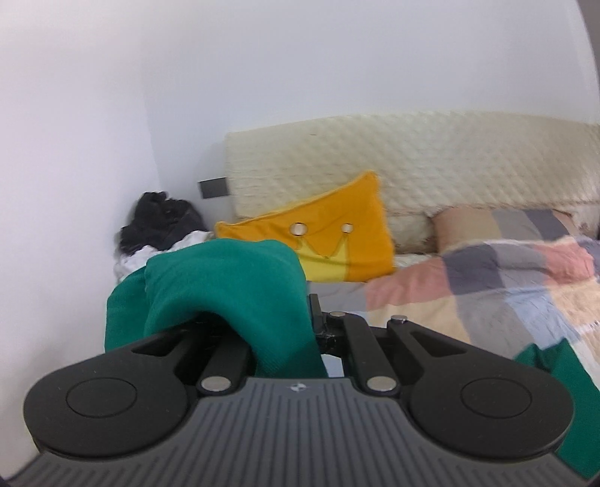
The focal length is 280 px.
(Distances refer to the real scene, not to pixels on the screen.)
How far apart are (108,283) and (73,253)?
22.9 cm

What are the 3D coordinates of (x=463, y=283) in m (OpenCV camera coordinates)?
(0.445, 0.128, 0.667)

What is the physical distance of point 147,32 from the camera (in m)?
0.959

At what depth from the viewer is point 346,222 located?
3.021ft

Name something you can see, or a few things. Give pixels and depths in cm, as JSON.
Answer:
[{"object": "cream quilted headboard", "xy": [450, 161], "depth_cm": 90.0}]

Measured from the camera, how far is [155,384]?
5.6 centimetres

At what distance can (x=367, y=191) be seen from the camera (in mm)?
924

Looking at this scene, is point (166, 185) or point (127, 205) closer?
point (127, 205)

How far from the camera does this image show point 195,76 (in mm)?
1049

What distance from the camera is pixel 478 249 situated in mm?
705

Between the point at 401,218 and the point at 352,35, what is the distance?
0.732 metres

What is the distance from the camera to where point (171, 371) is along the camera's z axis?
0.203 ft

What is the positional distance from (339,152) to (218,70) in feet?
2.088

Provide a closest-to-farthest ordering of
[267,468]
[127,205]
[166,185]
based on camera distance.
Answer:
1. [267,468]
2. [127,205]
3. [166,185]

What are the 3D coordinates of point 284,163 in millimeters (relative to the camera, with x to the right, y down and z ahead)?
(-57, -276, 1055)

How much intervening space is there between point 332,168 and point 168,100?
0.844 m

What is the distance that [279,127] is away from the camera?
1028 mm

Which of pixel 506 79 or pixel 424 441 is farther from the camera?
pixel 506 79
